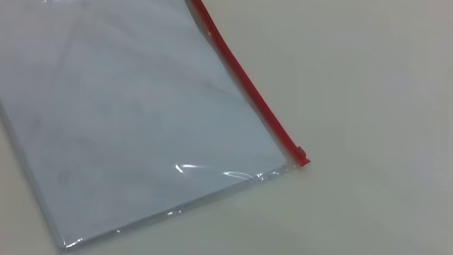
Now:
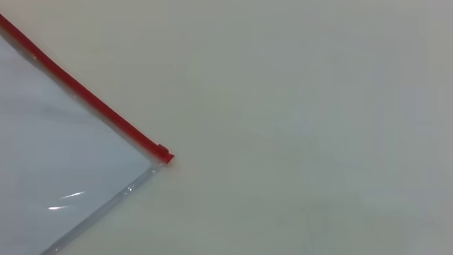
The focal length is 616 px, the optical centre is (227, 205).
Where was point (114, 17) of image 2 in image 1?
[291, 18]
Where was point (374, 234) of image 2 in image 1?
out of view
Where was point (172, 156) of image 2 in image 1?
[307, 162]
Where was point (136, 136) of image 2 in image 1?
[280, 133]
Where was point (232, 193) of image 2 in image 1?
[354, 215]
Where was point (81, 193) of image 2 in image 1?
[215, 169]
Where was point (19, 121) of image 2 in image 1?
[180, 86]
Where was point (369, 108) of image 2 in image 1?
out of view
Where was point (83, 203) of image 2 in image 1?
[214, 179]
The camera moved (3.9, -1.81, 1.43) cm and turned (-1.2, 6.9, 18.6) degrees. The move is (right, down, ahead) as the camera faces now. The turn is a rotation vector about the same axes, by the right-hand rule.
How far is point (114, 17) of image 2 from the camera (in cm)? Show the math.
Match in image 1: (291, 18)
Lens distortion: small
With the camera's turn undone = (291, 18) rotated by (1.2, -6.9, -18.6) degrees = (153, 5)
Disparity in x = 153 - 114 = 39 px
Pixels from centre = 153 - 227 = -74 px
Depth = (focal length * move right - pixels from centre * move ahead) / disparity = (616 * 3.9 - (-74) * 1.43) / 39 = (2402.4 - (-105.82)) / 39 = 2508.22 / 39 = 64.3 cm
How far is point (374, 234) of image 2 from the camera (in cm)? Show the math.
Match in image 1: out of view, so can't triangulate
Estimated depth: about 53.9 cm
